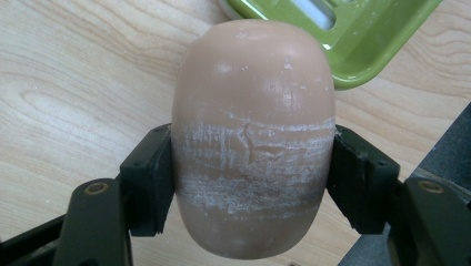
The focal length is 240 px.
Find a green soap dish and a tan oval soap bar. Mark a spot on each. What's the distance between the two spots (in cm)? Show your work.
Green soap dish: at (362, 29), depth ≈ 13.1 cm
Tan oval soap bar: at (253, 124), depth ≈ 6.8 cm
Gap in the image plane ≈ 8.4 cm
Depth gap = 13.1 − 6.8 = 6.3 cm
Distance = √(gap in the image plane² + depth gap²) = √(8.4² + 6.3²) = 10.5 cm
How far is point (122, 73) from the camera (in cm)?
13.7
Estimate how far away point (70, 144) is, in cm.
14.9
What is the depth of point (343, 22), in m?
0.132
